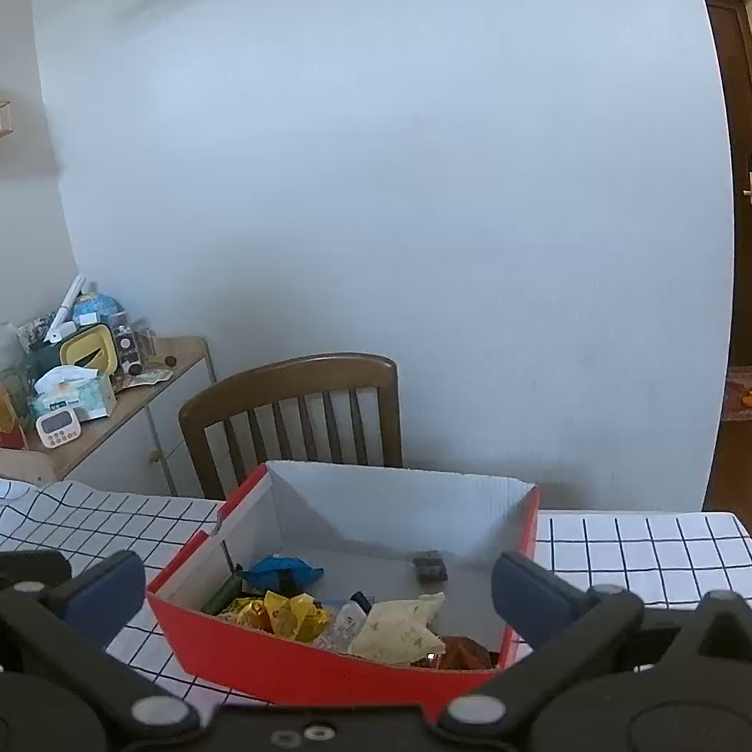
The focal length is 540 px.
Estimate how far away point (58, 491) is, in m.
0.77
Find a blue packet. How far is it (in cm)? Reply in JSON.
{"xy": [286, 576], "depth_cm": 47.8}
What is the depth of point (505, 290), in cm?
107.6
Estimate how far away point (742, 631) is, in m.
0.06
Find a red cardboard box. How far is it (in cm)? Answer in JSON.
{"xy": [358, 524], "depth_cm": 54.5}
